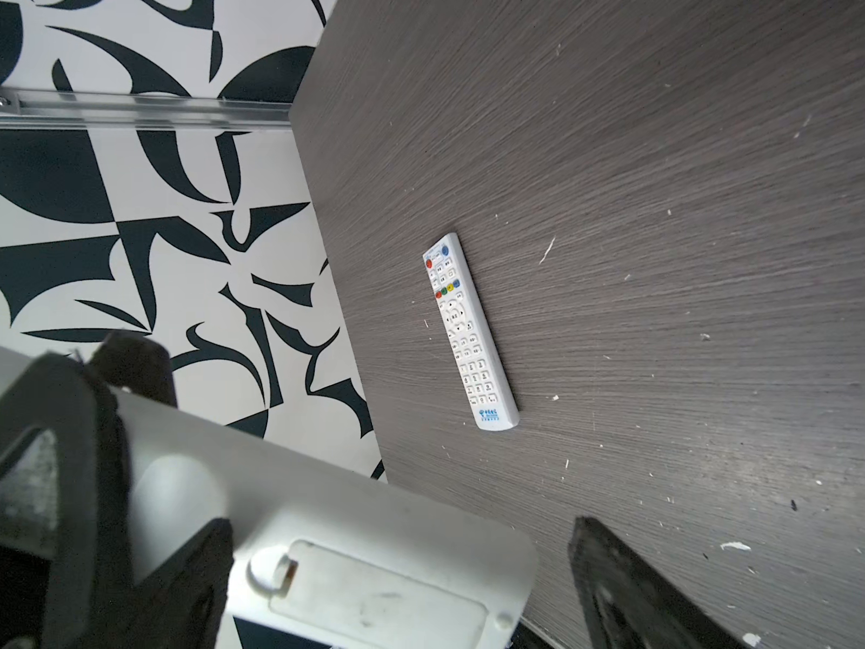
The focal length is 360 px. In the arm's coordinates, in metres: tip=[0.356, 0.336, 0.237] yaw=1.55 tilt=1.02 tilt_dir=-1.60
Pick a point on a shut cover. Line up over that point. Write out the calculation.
Shut cover: pixel (376, 595)
Going straight down, the gripper lands at: (739, 327)
Offset right in the image ≈ -0.002 m
Offset up in the image ≈ -0.020 m
Image right, in the arm's axes = (cos(yaw), sin(yaw)) = (cos(1.55), sin(1.55)) = (0.021, 1.000)
Image up, in the arm's axes = (-sin(yaw), cos(yaw)) = (-1.000, 0.021)
Move = offset right · image right + offset up · image up = -0.002 · (0.021, 1.000) + (-0.020) · (-1.000, 0.021) = (0.020, -0.002) m
New position = tip + move = (0.356, 0.336) + (0.020, -0.002) = (0.376, 0.334) m
Length of the move = √(0.020² + (-0.002)²) = 0.02010 m
Already lined up (within 0.02 m)? 0.02010 ≥ 0.02, so no
